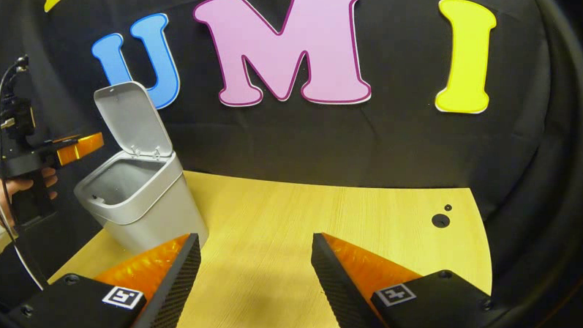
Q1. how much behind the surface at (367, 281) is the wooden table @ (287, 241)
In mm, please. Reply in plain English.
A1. Relative to the camera, the wooden table @ (287, 241) is deeper than the surface at (367, 281) by 478 mm.

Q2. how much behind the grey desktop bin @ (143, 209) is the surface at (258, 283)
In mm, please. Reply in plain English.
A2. Relative to the camera, the surface at (258, 283) is deeper than the grey desktop bin @ (143, 209) by 110 mm.

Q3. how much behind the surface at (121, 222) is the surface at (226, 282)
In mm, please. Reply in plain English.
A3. Relative to the camera, the surface at (226, 282) is deeper than the surface at (121, 222) by 132 mm.

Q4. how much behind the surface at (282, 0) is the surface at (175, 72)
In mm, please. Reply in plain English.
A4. Relative to the camera, the surface at (175, 72) is deeper than the surface at (282, 0) by 163 mm.

